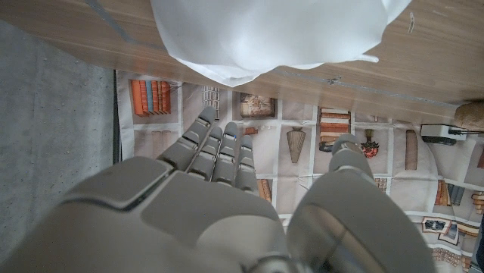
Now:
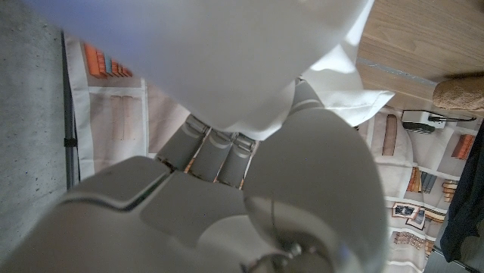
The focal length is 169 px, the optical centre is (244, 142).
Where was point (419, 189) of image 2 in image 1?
[448, 203]
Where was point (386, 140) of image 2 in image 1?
[407, 155]
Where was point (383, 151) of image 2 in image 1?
[406, 165]
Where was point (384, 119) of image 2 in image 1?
[403, 134]
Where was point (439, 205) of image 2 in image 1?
[471, 218]
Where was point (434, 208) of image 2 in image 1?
[466, 221]
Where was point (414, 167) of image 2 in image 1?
[439, 180]
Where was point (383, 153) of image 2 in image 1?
[406, 168]
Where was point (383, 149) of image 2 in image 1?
[405, 163]
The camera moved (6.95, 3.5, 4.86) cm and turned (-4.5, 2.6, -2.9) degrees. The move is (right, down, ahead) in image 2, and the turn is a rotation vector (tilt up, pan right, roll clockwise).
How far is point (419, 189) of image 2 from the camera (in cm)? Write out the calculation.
Match in image 1: (448, 203)
Lens distortion: small, but non-square pixels can throw off triangulation
Estimated depth ≈ 75.7 cm
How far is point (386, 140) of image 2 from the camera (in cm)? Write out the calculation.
Match in image 1: (407, 155)
Lens distortion: small
Without the rotation = (407, 155) rotated by (4.5, -2.6, 2.9) degrees = (392, 149)
Disparity in y = 149 - 140 = 9 px, too small to triangulate
Estimated depth ≈ 70.7 cm
